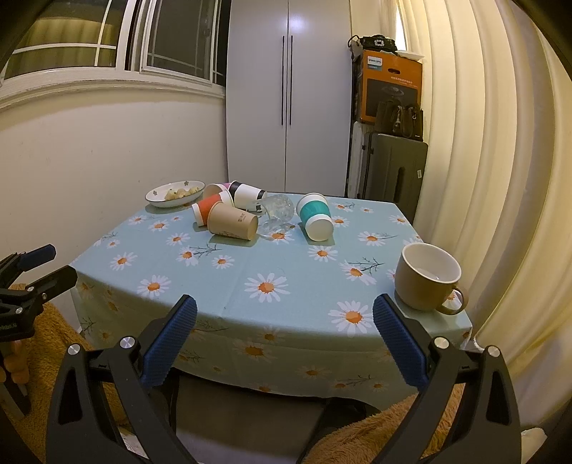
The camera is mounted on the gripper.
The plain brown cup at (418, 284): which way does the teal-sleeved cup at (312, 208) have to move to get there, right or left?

right

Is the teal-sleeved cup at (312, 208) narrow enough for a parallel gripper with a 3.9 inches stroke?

yes

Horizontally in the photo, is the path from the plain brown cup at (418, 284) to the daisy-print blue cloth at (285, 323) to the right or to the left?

left

